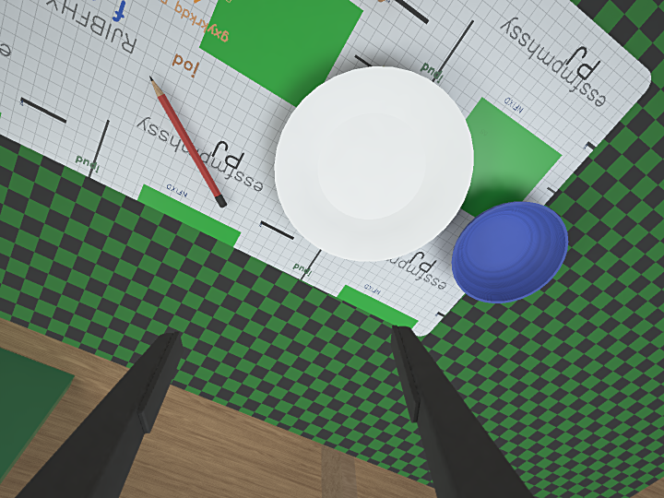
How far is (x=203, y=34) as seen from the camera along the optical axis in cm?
36.6

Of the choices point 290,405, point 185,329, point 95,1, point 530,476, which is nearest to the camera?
point 95,1

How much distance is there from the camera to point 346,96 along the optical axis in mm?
382

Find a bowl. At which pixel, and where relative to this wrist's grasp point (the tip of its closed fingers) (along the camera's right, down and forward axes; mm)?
(509,252), offset (231, -27, 342)

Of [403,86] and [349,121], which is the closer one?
[403,86]

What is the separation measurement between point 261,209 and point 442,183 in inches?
7.94

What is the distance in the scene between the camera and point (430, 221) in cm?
44.3

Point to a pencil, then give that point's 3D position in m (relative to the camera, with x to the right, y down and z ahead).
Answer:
(188, 144), at (-0.146, -0.107, 0.404)

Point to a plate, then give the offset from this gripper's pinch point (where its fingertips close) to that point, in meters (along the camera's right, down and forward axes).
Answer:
[373, 163], offset (0.060, -0.122, 0.286)

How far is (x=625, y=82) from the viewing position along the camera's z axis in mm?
398

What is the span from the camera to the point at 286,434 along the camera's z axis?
1847 millimetres

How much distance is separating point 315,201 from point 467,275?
8.04 inches

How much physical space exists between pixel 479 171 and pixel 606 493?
70.9 centimetres

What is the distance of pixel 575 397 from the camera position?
0.61 m

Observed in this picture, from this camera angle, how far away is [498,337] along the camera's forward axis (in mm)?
550

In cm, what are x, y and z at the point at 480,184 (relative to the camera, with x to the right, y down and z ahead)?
(16.7, -7.2, 44.3)

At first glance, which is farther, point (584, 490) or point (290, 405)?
point (584, 490)

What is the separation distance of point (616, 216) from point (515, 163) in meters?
0.15

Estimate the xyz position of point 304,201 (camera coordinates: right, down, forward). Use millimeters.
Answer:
(-30, -52, 431)

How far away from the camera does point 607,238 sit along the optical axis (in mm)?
483
